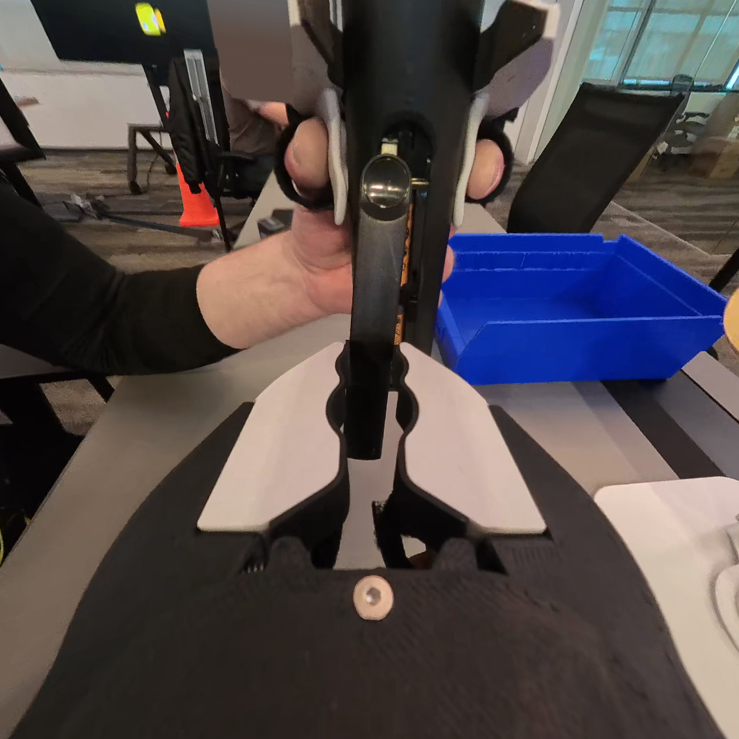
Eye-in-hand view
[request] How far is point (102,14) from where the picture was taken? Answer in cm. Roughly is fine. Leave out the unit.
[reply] 248
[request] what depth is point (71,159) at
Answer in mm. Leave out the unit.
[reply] 3880
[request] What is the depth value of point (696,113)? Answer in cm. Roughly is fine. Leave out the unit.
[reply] 391
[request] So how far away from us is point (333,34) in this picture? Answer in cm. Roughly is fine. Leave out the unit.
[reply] 10
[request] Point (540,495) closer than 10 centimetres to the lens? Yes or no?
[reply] Yes
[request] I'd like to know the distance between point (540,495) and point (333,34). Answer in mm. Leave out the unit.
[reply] 145
